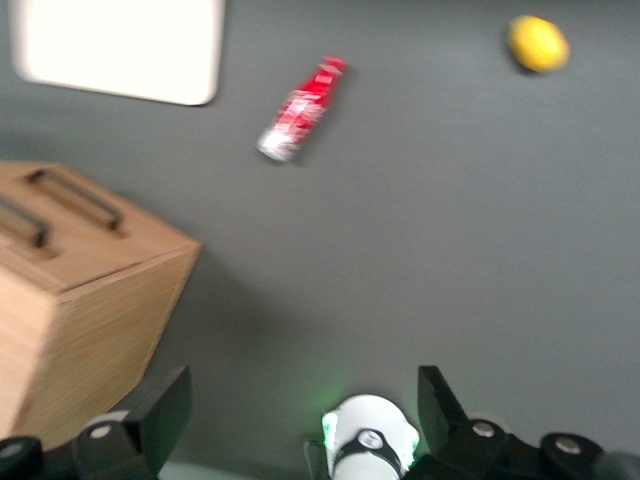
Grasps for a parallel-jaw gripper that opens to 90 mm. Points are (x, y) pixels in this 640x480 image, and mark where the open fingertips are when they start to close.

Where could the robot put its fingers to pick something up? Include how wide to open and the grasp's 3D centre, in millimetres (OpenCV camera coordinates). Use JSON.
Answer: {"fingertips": [[289, 97], [322, 123]], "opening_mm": 72, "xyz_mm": [-31, -224, 660]}

